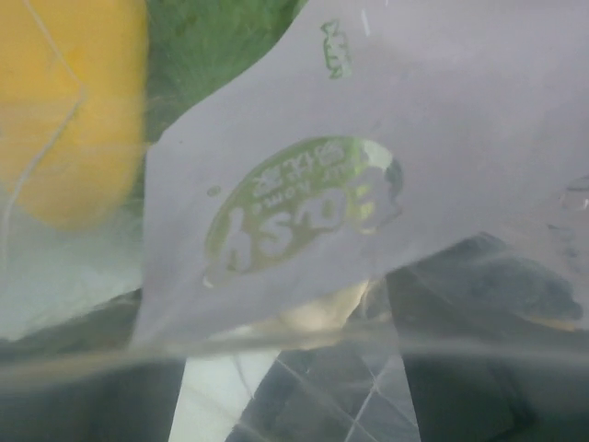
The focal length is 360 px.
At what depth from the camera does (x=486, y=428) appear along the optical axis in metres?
0.07

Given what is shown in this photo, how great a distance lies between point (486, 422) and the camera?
6.9 cm

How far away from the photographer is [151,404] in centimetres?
9.5

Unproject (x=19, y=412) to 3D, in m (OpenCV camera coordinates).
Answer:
(-0.043, 0.030, 0.055)

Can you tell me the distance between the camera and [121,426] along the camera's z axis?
0.255 feet

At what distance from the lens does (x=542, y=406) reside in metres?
0.06

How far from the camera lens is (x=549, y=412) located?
5.6 cm

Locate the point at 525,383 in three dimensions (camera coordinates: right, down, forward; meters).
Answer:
(0.038, 0.027, 0.058)

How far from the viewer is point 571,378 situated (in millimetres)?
50

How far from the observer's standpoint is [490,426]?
69 mm

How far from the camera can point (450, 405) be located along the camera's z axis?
0.09 meters

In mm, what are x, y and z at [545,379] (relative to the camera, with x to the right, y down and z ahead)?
(39, 25, 54)
